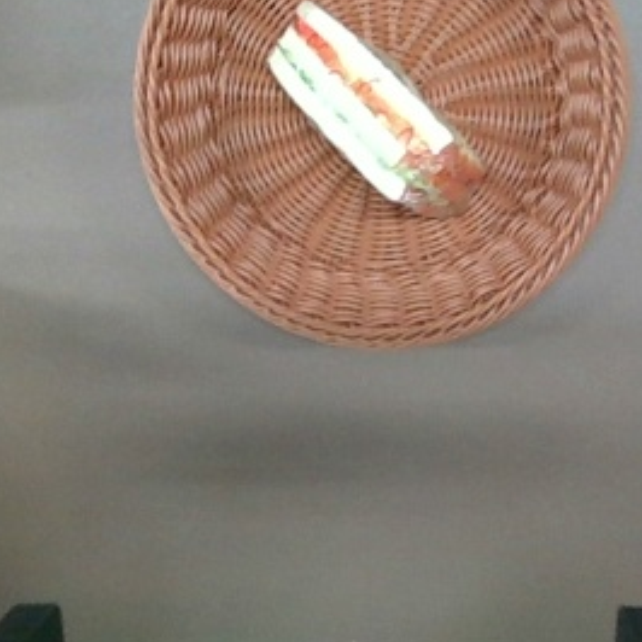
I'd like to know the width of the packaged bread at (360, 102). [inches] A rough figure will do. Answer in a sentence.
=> For the packaged bread at (360, 102), the width is 2 inches.
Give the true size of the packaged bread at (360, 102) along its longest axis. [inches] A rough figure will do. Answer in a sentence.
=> From one end to the other, the packaged bread at (360, 102) is roughly 6 inches.
